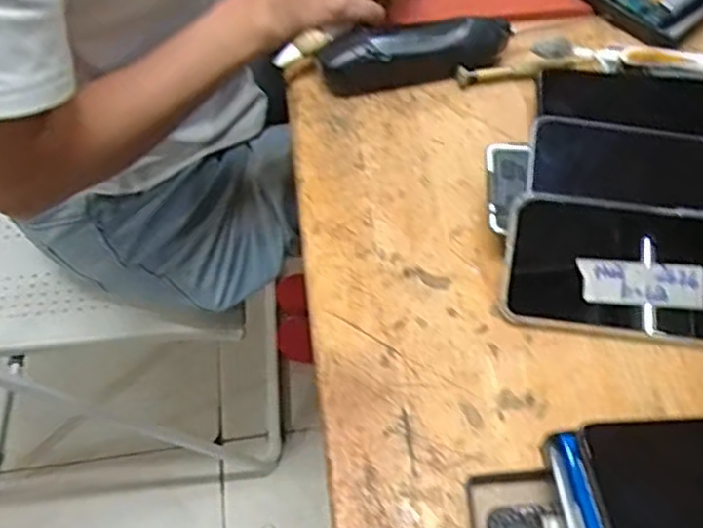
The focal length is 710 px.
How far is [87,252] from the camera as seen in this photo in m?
0.677

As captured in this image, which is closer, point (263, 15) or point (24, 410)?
point (263, 15)

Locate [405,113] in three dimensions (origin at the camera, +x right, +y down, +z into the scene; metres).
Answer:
(0.040, -0.110, 0.529)

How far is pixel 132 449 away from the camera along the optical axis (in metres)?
1.092

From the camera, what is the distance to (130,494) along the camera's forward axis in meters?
1.061

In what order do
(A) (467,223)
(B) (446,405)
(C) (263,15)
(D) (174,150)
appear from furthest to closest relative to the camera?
(D) (174,150) → (C) (263,15) → (A) (467,223) → (B) (446,405)

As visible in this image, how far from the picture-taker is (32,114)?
45.3 cm

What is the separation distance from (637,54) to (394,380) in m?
0.304

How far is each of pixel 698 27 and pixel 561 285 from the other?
27.3 centimetres

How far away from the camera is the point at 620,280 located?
0.415 metres

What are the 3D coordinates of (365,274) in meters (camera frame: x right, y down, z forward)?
(0.009, 0.007, 0.448)

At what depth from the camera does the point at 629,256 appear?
415 mm

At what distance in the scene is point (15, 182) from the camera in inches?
18.87

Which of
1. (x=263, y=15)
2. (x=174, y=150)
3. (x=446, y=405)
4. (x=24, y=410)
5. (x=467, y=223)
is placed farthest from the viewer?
(x=24, y=410)

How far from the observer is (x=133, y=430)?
3.626ft

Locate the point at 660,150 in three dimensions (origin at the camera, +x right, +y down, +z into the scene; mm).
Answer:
(197, -72, 452)

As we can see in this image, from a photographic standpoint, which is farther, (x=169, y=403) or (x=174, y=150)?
(x=169, y=403)

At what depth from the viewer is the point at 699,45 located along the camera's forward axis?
54.0 centimetres

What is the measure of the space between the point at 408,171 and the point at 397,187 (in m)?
0.018

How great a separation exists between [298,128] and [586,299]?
23.7 centimetres

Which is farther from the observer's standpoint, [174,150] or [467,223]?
[174,150]

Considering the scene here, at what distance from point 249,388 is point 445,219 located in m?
0.733

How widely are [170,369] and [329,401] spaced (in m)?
0.800
